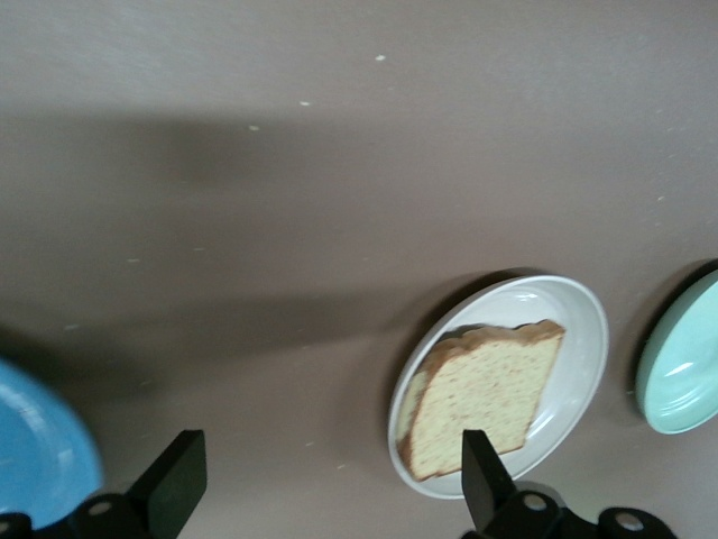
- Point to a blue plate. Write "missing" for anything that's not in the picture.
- column 39, row 450
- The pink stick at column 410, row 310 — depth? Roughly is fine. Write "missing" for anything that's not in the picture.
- missing
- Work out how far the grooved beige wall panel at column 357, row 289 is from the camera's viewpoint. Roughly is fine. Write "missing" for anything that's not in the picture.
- missing
